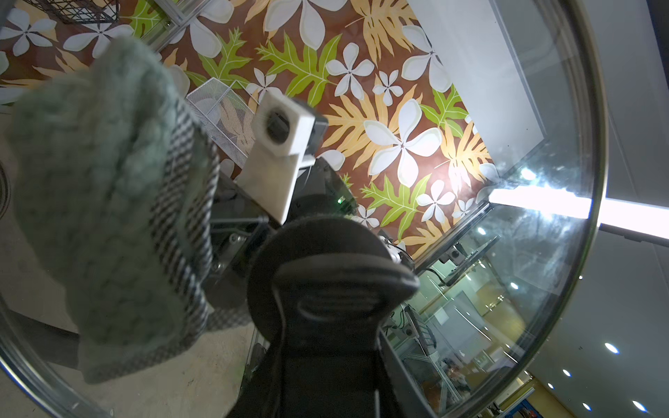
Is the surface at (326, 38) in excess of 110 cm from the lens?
No.
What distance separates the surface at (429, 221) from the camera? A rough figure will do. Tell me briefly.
Maybe 86 cm.
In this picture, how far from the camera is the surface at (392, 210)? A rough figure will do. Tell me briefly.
About 83 cm from the camera.
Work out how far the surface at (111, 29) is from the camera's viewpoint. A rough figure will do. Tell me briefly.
Approximately 54 cm.
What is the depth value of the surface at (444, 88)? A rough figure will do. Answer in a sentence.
Its depth is about 77 cm.
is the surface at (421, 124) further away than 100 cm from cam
No.
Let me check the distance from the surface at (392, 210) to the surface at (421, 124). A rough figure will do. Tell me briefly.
approx 29 cm
